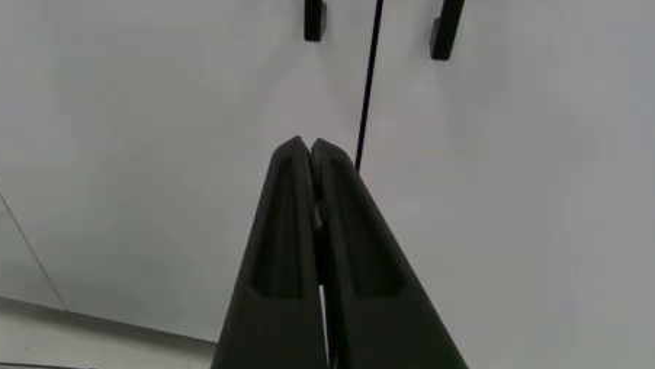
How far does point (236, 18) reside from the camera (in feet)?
0.99

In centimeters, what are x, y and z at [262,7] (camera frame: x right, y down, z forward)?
(-4.2, -11.3, 29.5)

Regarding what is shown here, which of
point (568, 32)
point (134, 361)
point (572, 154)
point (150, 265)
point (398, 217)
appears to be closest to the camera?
point (568, 32)

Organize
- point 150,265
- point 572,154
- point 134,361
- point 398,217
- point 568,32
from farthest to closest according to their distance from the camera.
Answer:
point 134,361
point 150,265
point 398,217
point 572,154
point 568,32

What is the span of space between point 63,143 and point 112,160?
1.93 inches

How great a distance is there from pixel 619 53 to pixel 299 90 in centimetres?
19.5

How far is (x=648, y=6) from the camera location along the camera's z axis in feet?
0.88

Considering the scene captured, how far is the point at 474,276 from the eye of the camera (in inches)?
17.51

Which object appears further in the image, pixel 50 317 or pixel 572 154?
pixel 50 317

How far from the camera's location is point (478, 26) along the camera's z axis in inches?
11.29

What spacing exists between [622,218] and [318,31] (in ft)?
0.89

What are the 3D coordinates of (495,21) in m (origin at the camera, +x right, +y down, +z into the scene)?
(0.098, -0.096, 0.283)

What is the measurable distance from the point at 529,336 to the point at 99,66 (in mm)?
470

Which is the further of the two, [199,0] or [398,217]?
[398,217]

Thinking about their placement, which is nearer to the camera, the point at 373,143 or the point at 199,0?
the point at 199,0

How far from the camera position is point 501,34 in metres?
0.29

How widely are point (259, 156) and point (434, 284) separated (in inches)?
8.27

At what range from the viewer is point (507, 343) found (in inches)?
20.09

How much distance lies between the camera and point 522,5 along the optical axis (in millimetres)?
275

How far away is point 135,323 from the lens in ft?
2.07

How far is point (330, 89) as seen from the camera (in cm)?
33.0

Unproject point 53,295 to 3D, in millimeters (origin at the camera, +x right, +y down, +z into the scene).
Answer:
(-378, 154, 619)

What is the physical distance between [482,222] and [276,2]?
0.24 meters
